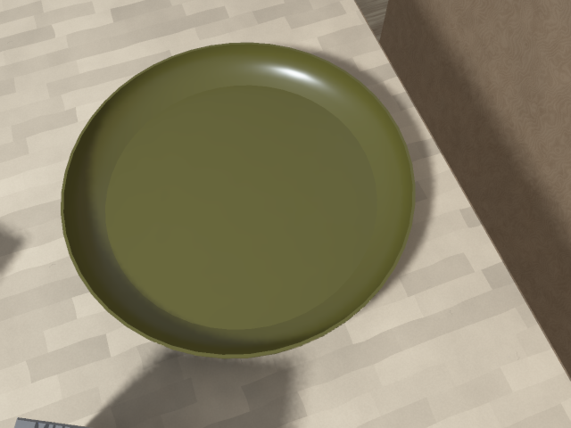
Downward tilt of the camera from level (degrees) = 65
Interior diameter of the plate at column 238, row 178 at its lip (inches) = 7.5
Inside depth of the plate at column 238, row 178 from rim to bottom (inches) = 0.8
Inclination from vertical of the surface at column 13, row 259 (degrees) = 90
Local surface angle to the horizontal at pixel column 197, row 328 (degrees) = 27
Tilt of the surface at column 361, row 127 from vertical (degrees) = 58
